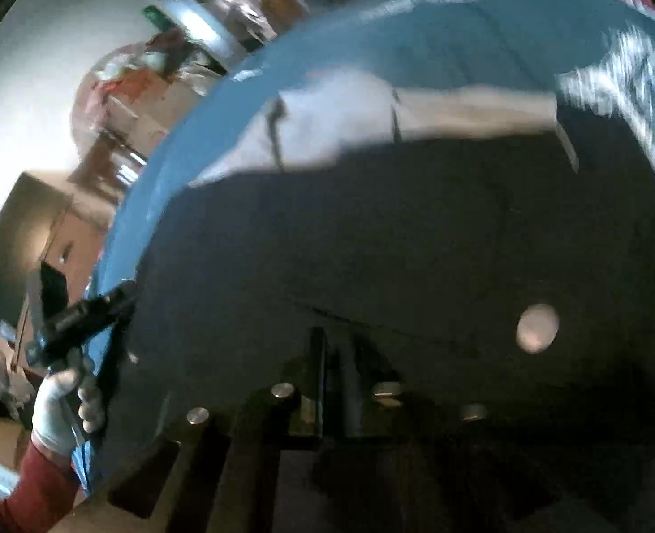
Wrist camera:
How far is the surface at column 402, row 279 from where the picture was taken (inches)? 4.0 in.
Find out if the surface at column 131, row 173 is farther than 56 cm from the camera Yep.
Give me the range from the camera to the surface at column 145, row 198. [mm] 432 mm.
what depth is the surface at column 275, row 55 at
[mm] 481 mm.
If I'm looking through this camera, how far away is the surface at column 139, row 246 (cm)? 32.5 cm.
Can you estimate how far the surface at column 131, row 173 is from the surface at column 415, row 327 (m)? 1.753 m.
